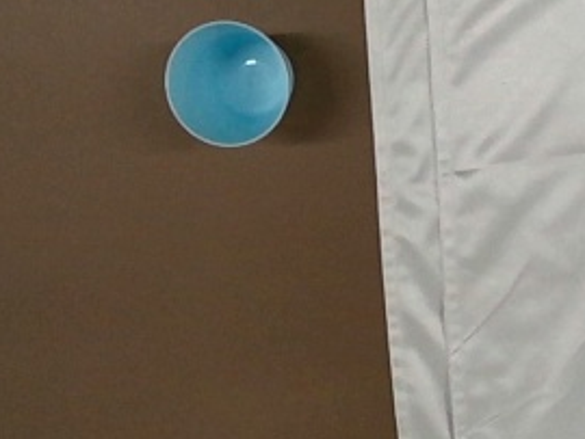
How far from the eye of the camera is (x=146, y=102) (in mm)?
616

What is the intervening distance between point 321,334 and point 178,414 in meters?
0.127

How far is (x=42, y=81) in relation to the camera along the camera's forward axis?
2.046 ft

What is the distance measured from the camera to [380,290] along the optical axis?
61.8 centimetres

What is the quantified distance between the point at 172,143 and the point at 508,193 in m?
0.243

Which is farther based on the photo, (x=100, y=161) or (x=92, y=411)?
(x=92, y=411)

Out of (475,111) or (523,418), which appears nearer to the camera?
(475,111)

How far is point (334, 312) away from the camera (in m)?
0.627

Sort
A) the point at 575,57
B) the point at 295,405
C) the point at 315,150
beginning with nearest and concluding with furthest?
the point at 575,57 < the point at 315,150 < the point at 295,405

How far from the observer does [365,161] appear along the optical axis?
0.600 meters

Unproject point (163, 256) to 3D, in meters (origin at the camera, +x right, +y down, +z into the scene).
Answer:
(-0.092, 0.026, 0.638)

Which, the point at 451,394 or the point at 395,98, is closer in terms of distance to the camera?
the point at 395,98

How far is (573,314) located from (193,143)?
0.302 m

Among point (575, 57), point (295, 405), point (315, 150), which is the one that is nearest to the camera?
point (575, 57)

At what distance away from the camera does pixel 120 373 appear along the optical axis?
0.662 m

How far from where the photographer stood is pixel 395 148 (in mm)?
594

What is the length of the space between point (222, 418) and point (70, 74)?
0.909 feet

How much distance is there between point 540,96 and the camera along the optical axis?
0.570 m

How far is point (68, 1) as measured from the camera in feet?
1.997

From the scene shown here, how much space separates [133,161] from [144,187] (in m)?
0.020

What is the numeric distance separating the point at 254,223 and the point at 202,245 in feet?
0.137

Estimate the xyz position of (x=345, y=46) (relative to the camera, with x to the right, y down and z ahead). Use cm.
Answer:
(3.8, -12.2, 58.5)

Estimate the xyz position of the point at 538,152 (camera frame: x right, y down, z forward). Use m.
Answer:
(0.174, -0.048, 0.578)
